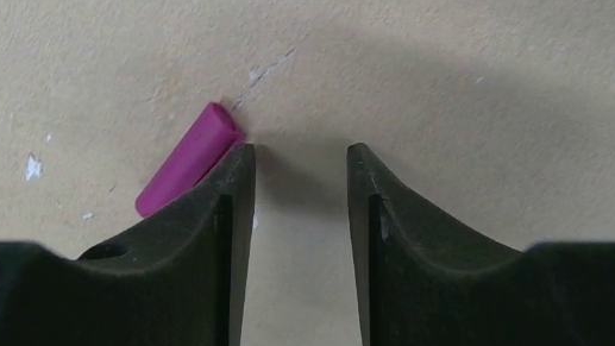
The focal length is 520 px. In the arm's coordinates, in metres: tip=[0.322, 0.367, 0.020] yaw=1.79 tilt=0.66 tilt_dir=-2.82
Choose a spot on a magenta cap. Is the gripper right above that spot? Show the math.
Magenta cap: pixel (213, 134)
Spot straight below the gripper: (301, 148)
Error right in the picture ~ -0.024 m
Error up in the picture ~ 0.005 m
Picture right, in the arm's axes = (cos(yaw), sin(yaw)) = (cos(1.79), sin(1.79)) = (-0.217, 0.976)
Picture up, in the arm's axes = (-sin(yaw), cos(yaw)) = (-0.976, -0.217)
Move = error right * picture right + error up * picture up = -0.024 * (-0.217, 0.976) + 0.005 * (-0.976, -0.217) = (0.000, -0.025) m
New position = tip + move = (0.322, 0.367) + (0.000, -0.025) = (0.322, 0.342) m
Distance to move = sqrt(0.000**2 + (-0.025)**2) = 0.025 m
Lined up (within 0.02 m)? 0.025 >= 0.02, so no
